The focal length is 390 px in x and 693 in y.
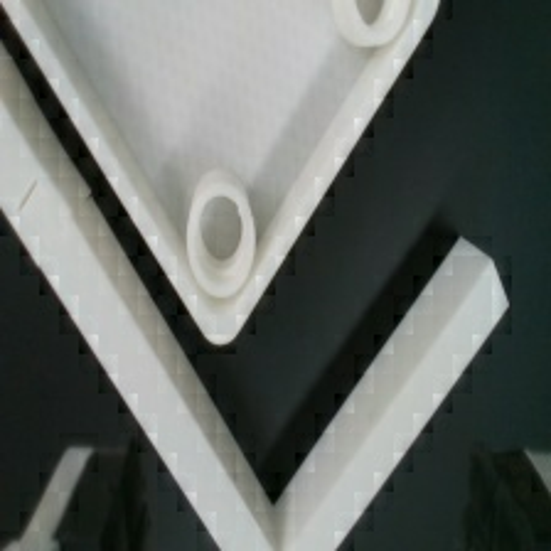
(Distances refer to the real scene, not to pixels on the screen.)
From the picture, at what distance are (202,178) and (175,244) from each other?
2.6 centimetres

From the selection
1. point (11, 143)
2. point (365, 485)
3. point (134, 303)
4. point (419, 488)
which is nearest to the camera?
point (11, 143)

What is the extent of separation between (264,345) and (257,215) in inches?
1.77

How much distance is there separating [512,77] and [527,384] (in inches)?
4.68

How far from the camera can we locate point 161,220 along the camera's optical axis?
7.56 inches

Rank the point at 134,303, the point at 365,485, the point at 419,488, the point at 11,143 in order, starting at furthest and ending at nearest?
the point at 419,488
the point at 365,485
the point at 134,303
the point at 11,143

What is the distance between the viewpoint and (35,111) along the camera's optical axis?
0.189 m

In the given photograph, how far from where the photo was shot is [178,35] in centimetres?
19.5

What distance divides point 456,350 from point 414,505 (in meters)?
0.082

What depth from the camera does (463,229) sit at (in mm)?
239

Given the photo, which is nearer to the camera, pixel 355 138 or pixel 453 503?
pixel 355 138

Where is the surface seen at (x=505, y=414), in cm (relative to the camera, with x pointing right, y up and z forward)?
(15.5, -5.5, 26.7)

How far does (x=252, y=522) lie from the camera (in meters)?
0.218

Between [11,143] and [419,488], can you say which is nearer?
[11,143]

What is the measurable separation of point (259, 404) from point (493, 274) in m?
0.139

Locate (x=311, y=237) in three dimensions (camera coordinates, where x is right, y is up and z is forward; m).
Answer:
(0.018, 0.011, 0.224)

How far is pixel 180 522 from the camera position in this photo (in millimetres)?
243

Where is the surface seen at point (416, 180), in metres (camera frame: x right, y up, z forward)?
(0.081, 0.030, 0.229)

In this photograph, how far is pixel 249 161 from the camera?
0.692 feet

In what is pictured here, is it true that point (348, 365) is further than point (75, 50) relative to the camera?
Yes

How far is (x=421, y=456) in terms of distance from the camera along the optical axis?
26.3cm

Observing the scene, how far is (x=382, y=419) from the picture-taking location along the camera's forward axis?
0.723 ft

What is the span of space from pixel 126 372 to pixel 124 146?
6.3 centimetres
